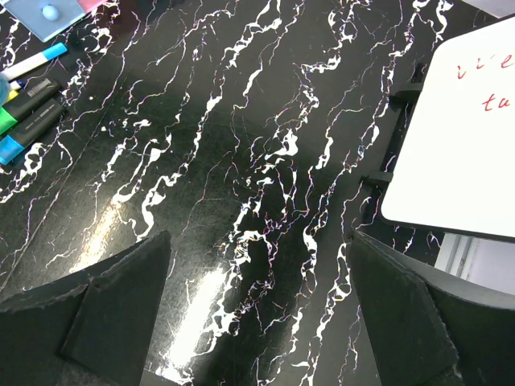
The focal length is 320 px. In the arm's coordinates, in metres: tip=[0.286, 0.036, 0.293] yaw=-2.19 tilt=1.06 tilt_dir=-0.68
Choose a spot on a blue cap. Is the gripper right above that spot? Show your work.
Blue cap: at (10, 148)
Spot straight below the gripper: (240, 249)
Gap right in the image ≈ -0.299 m
Gap up in the image ≈ 0.131 m
Image right, in the arm's axes = (cos(yaw), sin(yaw)) = (cos(-2.19), sin(-2.19)) = (-0.580, -0.814)
Image up, in the arm's axes = (-sin(yaw), cos(yaw)) = (0.814, -0.580)
Move = gap right · image right + gap up · image up = -0.299 · (-0.580, -0.814) + 0.131 · (0.814, -0.580) = (0.280, 0.167) m
New position = tip + move = (0.286, 0.036) + (0.280, 0.167) = (0.566, 0.203) m
Distance to move = √(0.280² + 0.167²) = 0.326 m
Lined up (within 0.02 m)? 0.326 ≥ 0.02, so no
